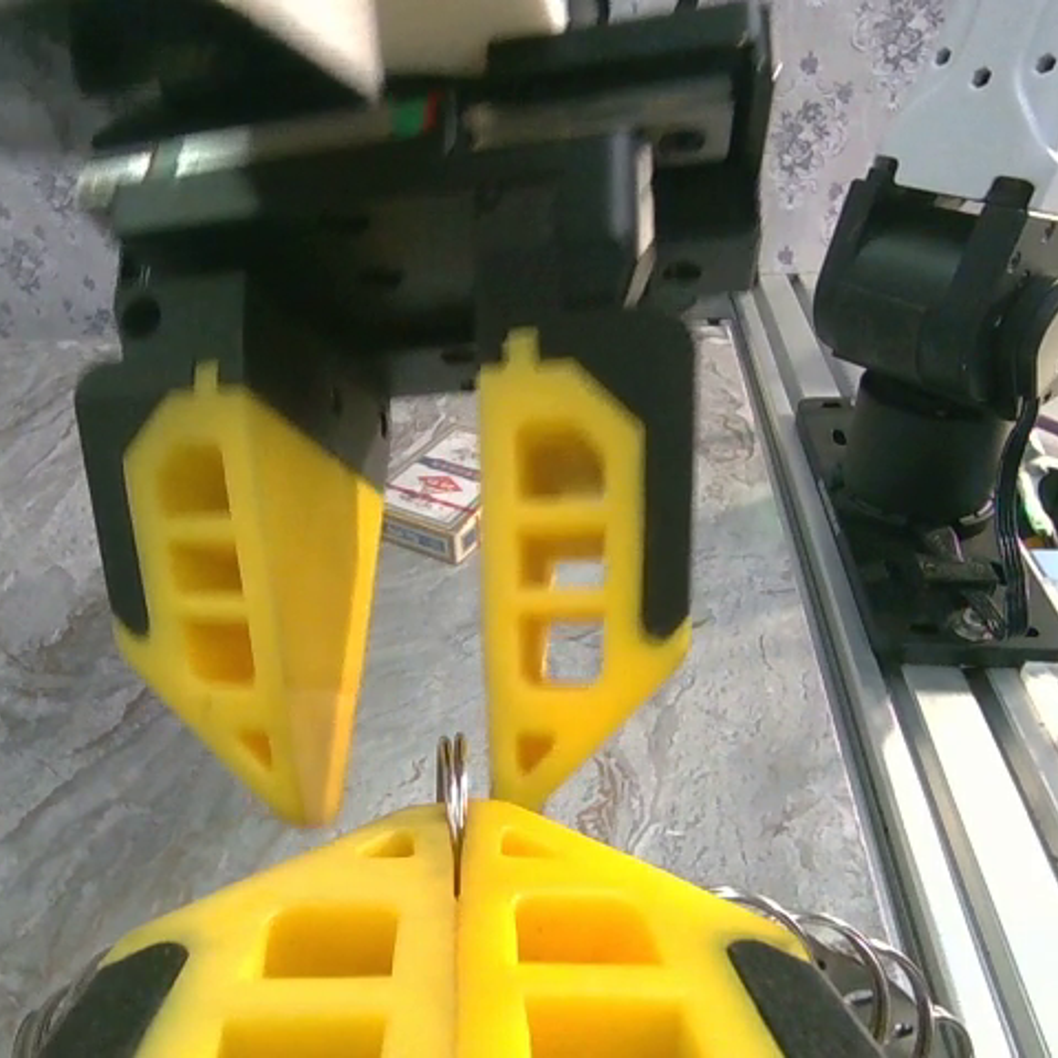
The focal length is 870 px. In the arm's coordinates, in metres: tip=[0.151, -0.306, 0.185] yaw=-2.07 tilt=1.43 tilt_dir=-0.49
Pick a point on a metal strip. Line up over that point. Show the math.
Metal strip: pixel (929, 902)
Where the gripper would land: below the image
Error right in the image: about 0.126 m
Error up in the image: about 0.094 m
Image right, in the arm's axes = (cos(yaw), sin(yaw)) = (cos(-2.07), sin(-2.07)) = (-0.479, -0.878)
Image up, in the arm's axes = (-sin(yaw), cos(yaw)) = (0.878, -0.479)
Move = error right * image right + error up * image up = 0.126 * (-0.479, -0.878) + 0.094 * (0.878, -0.479) = (0.022, -0.156) m
New position = tip + move = (0.151, -0.306) + (0.022, -0.156) = (0.173, -0.462) m
Length of the move = sqrt(0.022^2 + (-0.156)^2) = 0.158 m
Lined up before the move (within 0.02 m)? 0.158 >= 0.02, so no
